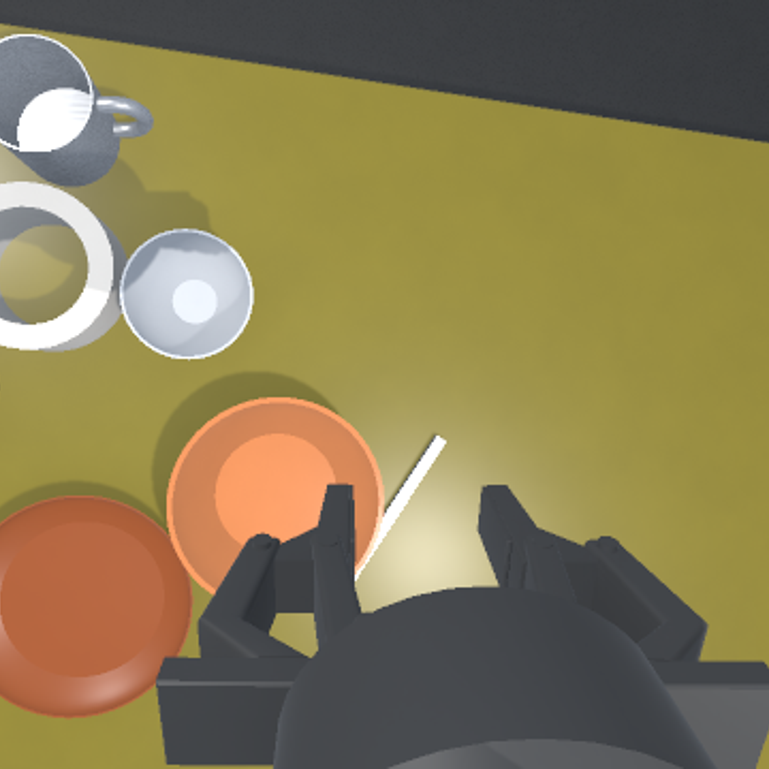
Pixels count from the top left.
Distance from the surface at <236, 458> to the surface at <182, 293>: 0.129 meters
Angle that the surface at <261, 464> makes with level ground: 0°
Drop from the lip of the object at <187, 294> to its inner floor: 0.043 meters
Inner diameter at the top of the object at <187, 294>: 0.084 meters
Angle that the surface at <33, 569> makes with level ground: 0°
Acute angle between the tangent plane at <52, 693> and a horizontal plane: 29°
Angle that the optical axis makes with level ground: 78°
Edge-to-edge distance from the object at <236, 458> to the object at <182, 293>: 0.038 meters
